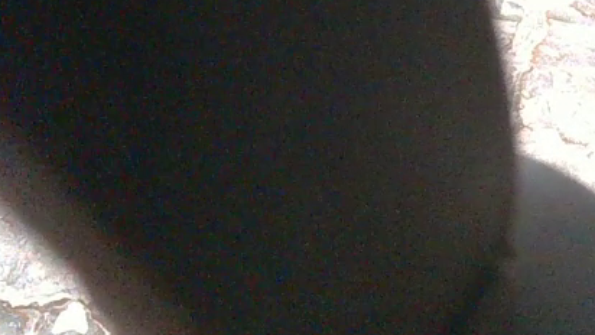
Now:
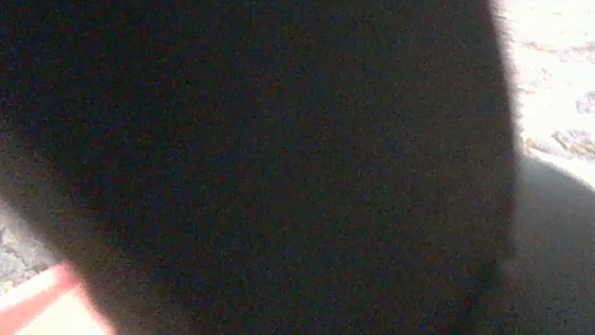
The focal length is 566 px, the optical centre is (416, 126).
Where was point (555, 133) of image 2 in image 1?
[573, 3]
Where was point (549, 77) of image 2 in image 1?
out of view
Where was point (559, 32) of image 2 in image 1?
out of view
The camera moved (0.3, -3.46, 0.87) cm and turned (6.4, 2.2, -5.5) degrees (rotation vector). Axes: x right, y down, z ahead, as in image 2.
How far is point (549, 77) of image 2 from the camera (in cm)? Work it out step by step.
In image 1: out of view, so can't triangulate
Estimated depth ≈ 40.5 cm
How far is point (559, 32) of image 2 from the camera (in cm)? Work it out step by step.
In image 1: out of view, so can't triangulate
Estimated depth ≈ 43.2 cm
